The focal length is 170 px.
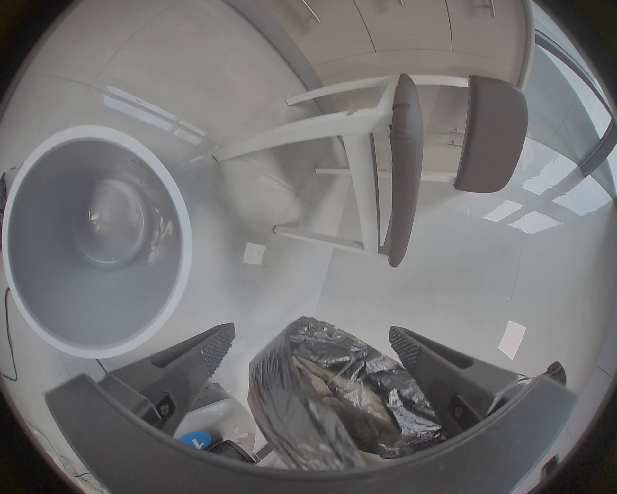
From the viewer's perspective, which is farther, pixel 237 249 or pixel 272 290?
pixel 272 290

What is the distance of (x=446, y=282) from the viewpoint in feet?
2.469

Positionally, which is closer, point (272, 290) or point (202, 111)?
point (202, 111)

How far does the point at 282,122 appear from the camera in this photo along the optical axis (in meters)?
0.515

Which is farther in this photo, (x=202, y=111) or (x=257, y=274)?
(x=257, y=274)

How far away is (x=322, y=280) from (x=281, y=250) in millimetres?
509

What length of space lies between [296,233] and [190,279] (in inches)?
14.16

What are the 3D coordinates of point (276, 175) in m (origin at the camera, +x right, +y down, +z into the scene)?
(-0.116, -0.258, 0.566)

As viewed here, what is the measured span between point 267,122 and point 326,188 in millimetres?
492

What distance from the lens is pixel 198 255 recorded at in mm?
400

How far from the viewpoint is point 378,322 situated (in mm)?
926

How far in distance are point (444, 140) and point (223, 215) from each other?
91.7 cm

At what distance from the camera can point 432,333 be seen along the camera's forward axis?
0.750m

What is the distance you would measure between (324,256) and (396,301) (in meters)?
0.522

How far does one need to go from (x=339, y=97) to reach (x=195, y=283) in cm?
82.6

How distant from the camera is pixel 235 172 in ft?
1.421

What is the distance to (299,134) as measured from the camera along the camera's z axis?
0.734 ft

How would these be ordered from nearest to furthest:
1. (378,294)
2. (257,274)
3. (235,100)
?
(235,100) < (257,274) < (378,294)

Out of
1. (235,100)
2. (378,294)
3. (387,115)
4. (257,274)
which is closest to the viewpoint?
(387,115)

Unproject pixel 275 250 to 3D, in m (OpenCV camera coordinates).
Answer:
(-0.132, 0.015, 0.665)

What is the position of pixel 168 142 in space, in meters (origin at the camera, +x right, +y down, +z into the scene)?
(-0.312, -0.232, 0.263)

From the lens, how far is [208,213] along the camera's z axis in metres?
0.400

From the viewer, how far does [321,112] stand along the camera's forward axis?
66.9cm
